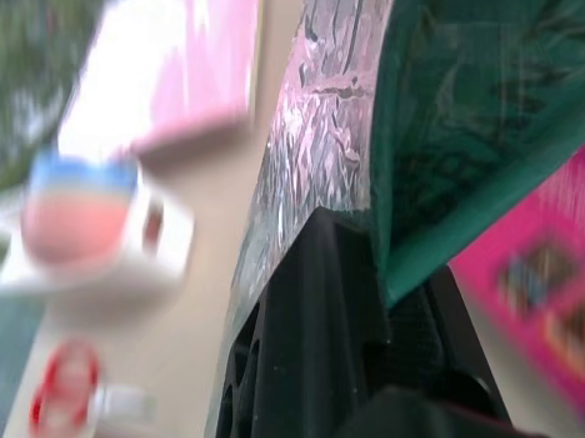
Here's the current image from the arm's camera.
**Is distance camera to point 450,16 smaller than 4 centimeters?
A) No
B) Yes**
A)

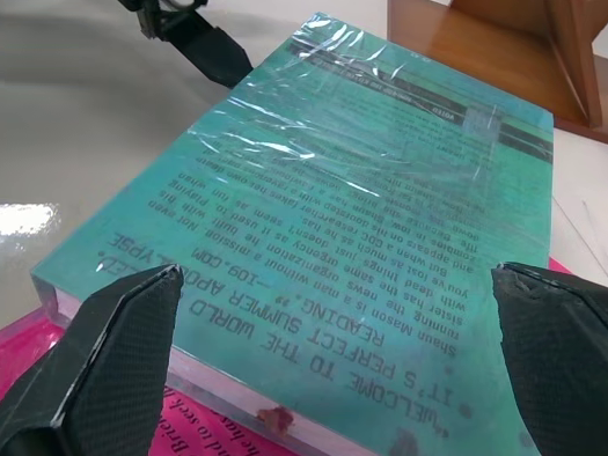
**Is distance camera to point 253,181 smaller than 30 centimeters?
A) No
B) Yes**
B)

